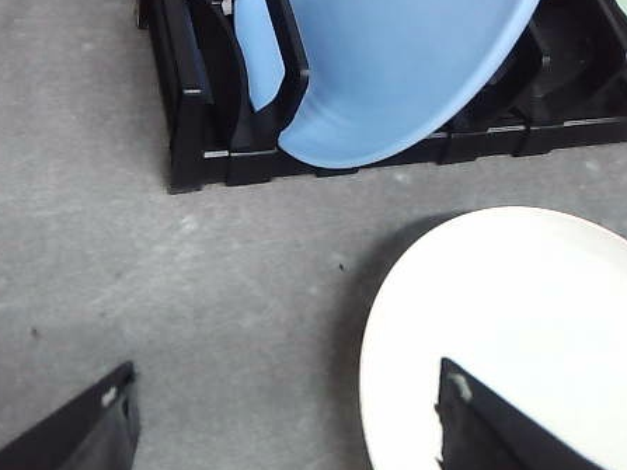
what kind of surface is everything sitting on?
a plain grey surface
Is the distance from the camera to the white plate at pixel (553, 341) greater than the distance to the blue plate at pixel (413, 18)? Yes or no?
yes
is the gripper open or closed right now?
the gripper is open.
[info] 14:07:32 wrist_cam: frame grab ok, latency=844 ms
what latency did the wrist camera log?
the logged latency was 844 ms.
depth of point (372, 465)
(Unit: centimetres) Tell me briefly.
Along the camera's viewing axis, point (372, 465) is 26.0 cm out.
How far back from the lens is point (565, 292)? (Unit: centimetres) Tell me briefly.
The estimated depth of point (565, 292) from the camera is 34.6 cm.
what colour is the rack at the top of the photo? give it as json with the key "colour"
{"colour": "black"}
